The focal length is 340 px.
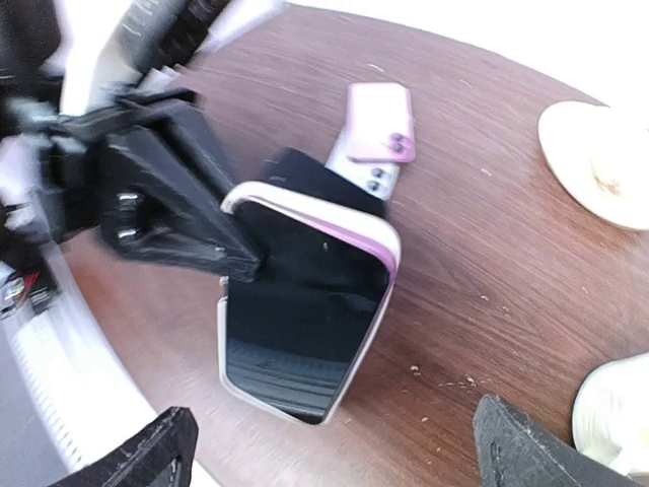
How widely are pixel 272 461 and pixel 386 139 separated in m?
0.343

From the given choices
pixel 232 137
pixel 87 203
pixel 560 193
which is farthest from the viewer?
pixel 232 137

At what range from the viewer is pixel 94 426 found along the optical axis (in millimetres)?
256

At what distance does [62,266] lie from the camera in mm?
365

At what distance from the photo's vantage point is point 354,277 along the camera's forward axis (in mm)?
137

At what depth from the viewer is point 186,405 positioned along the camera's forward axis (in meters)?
0.266

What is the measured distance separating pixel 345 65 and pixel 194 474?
1.849 ft

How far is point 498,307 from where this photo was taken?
0.278 m

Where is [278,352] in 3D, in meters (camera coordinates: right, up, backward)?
(-0.027, -0.060, -0.177)

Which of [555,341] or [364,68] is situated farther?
[364,68]

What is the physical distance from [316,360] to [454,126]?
0.348 meters

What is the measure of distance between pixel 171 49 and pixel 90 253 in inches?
14.45

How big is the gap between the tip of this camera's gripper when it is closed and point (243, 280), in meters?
0.083

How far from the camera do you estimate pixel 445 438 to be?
9.05 inches

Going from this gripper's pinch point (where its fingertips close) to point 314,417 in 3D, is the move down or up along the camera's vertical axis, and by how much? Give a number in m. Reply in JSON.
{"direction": "down", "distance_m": 0.058}

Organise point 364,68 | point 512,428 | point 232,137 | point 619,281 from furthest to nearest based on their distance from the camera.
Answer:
point 364,68 > point 232,137 > point 619,281 > point 512,428

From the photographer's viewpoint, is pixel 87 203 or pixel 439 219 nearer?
pixel 87 203

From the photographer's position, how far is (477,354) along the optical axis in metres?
0.261

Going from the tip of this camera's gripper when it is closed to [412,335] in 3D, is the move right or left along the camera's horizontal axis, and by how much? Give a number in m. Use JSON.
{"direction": "right", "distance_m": 0.068}

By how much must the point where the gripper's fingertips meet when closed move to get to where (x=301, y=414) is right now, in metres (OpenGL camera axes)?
(-0.020, -0.057, -0.110)

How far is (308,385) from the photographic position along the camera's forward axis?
186mm

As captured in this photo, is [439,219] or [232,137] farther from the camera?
[232,137]

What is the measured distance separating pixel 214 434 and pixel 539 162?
450 mm

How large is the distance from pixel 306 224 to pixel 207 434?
0.232m

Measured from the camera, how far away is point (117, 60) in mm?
111

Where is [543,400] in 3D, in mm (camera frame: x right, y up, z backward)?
(180, -134, -230)

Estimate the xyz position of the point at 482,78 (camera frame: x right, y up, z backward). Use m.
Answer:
(0.232, 0.247, -0.449)
